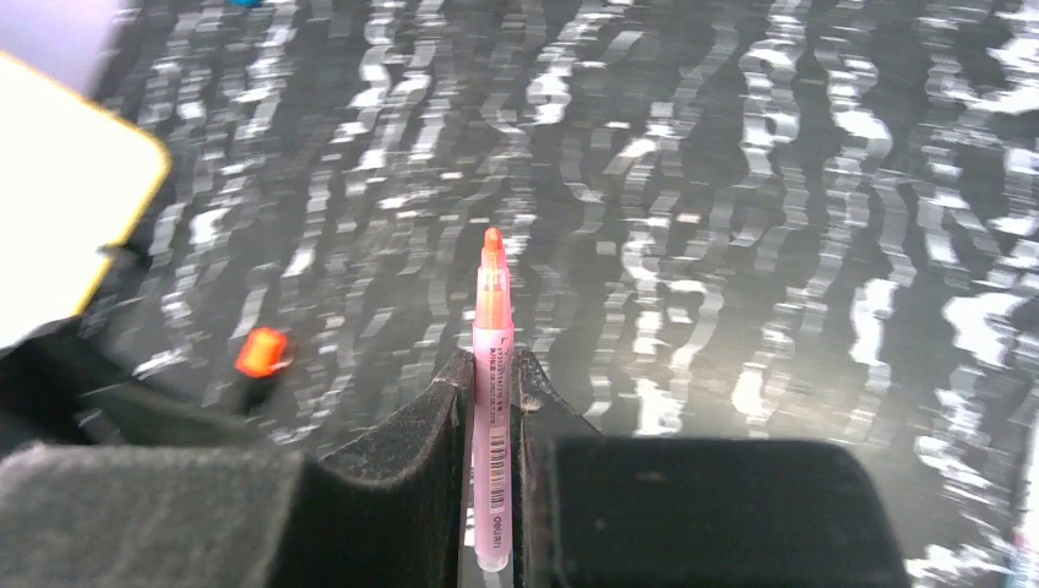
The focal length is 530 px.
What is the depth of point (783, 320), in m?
0.330
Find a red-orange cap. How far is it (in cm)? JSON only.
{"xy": [261, 358], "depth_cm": 43.7}
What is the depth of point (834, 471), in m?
0.033
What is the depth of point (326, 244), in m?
0.456
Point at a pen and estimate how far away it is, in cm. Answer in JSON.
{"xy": [491, 325], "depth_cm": 13.8}
